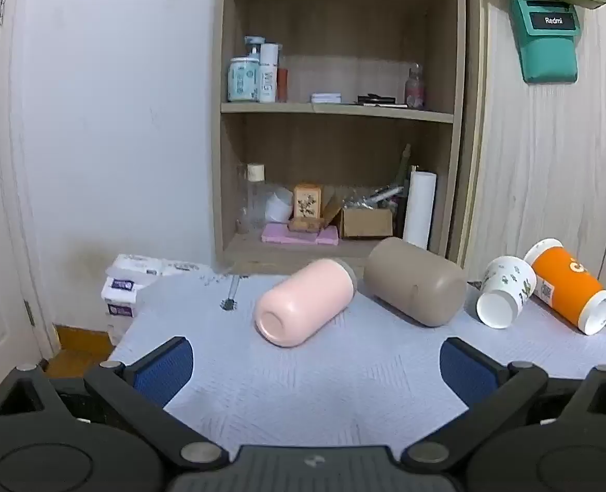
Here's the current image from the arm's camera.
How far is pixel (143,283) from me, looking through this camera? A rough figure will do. approximately 94 centimeters
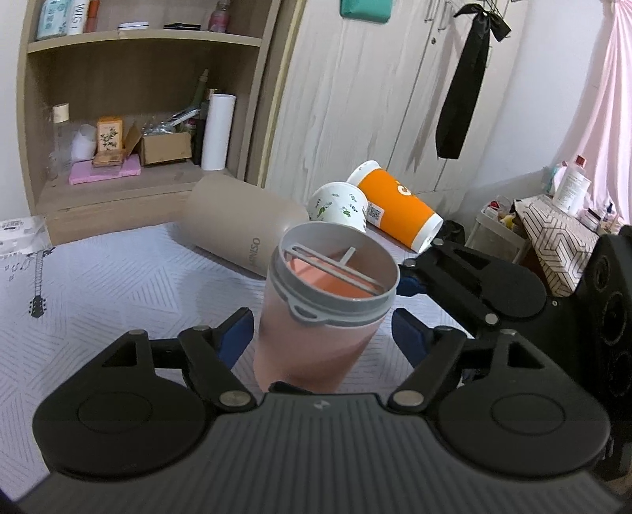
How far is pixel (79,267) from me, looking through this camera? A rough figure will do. approximately 21 centimeters
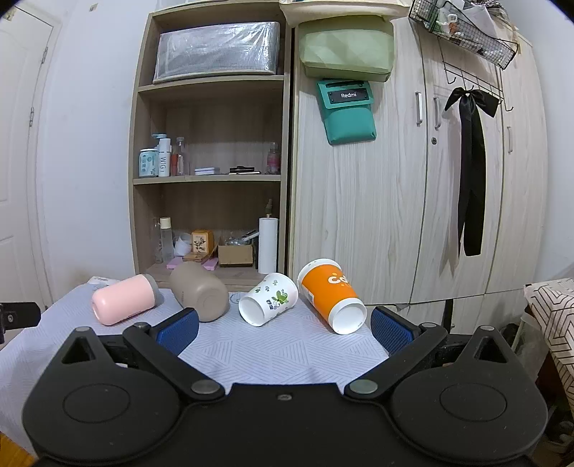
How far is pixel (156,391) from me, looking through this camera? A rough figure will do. approximately 5 centimeters
